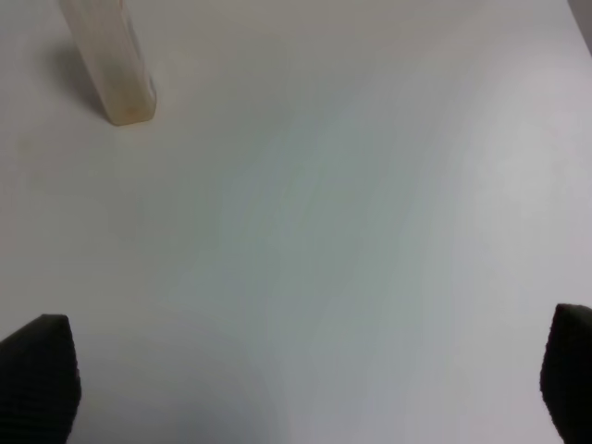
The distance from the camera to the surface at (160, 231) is 41.7 cm.
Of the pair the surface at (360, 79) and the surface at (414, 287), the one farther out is the surface at (360, 79).
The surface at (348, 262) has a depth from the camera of 40.7 cm.
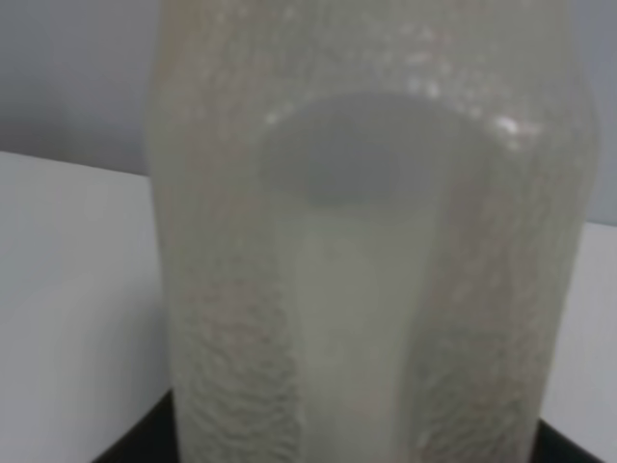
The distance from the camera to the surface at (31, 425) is 19.6 cm.
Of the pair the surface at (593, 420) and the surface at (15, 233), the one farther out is the surface at (15, 233).
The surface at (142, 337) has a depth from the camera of 23.2 cm.
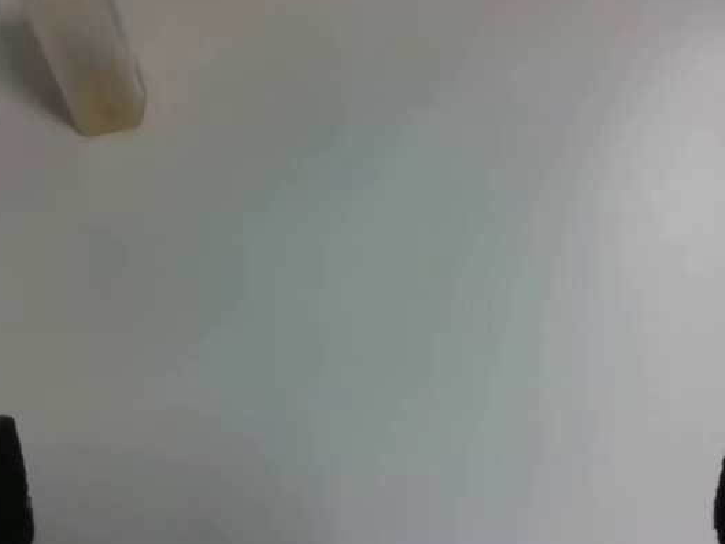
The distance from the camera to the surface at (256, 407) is 38.2 cm.
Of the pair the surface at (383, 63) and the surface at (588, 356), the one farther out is the surface at (383, 63).
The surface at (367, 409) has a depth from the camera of 38.4 cm.
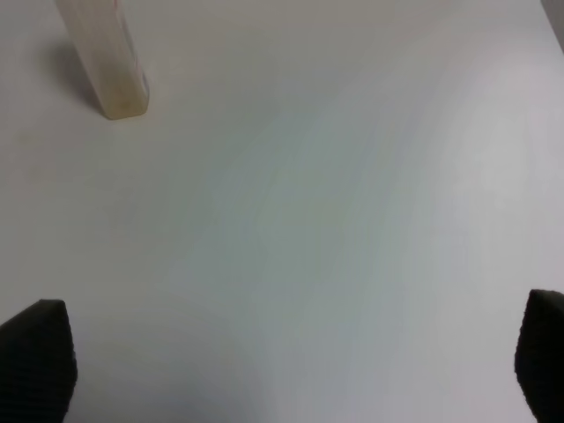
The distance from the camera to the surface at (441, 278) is 39.6 cm.
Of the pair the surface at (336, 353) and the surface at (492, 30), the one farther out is the surface at (492, 30).
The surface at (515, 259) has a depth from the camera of 40.7 cm.
